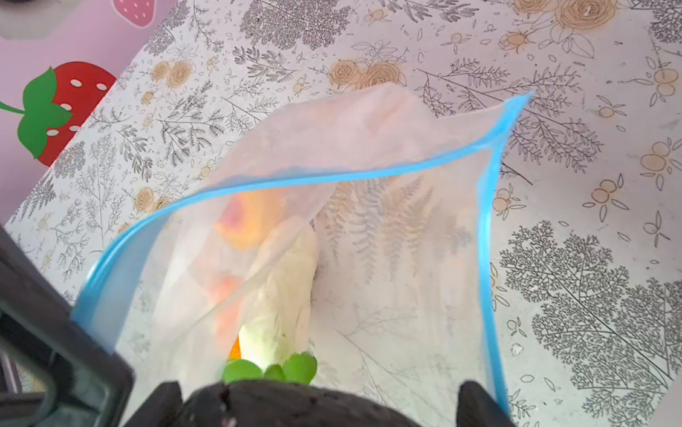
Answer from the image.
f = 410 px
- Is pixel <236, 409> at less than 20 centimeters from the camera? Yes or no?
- Yes.
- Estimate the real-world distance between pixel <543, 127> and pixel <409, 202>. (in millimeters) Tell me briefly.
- The straight-line distance between pixel <543, 127> and pixel <409, 202> is 111 millimeters.
